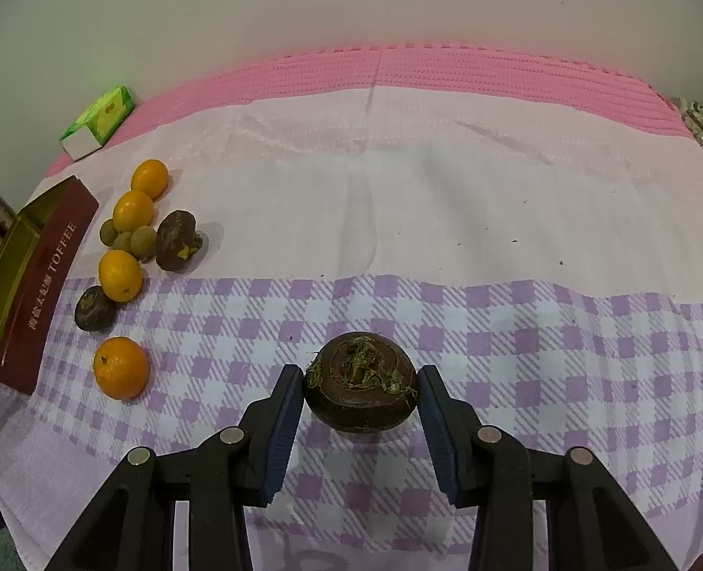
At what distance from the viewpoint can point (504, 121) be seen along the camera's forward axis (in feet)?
0.808

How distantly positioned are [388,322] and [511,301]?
6.6 centimetres

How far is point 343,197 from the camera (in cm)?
21.6

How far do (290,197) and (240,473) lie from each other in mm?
195

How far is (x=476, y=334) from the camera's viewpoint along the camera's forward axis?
0.154 meters

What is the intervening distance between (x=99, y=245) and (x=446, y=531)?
13.65 inches

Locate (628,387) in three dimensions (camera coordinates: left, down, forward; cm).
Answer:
(-15.2, 5.6, 12.2)

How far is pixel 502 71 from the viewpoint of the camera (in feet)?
0.995

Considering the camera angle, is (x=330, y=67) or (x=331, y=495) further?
(x=330, y=67)

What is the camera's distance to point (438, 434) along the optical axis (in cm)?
7.9

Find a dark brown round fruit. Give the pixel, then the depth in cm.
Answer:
[361,389], 9.9 cm

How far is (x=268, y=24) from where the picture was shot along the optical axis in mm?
345

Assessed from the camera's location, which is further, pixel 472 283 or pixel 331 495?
pixel 472 283

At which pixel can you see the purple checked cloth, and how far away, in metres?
(519, 355), 0.141 metres

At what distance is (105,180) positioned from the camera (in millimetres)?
311

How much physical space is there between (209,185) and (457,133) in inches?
8.48

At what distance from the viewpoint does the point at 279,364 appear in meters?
0.161

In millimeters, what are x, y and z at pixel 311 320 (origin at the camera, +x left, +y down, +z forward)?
(21, 19, 173)

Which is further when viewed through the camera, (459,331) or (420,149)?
(420,149)
